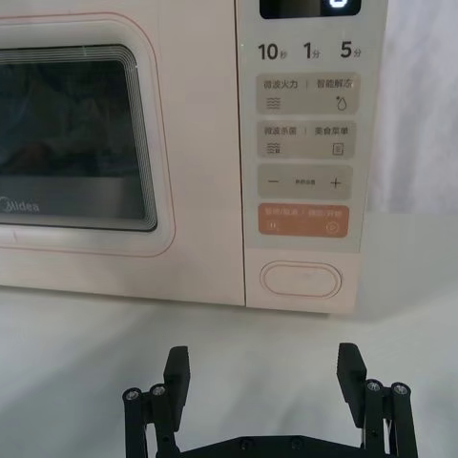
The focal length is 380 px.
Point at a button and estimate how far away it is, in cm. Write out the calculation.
Pixel: (282, 277)
Opposite edges: (261, 276), (340, 282)
Size in pixels = √((340 - 261)² + (282 - 276)²) = 79 px
Real size ≈ 5.6 cm
Depth = focal length · real size / size in pixels = 380 · 5.6 / 79 = 26.9 cm
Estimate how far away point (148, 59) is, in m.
0.222
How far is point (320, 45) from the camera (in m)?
0.202
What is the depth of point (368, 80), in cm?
20.6
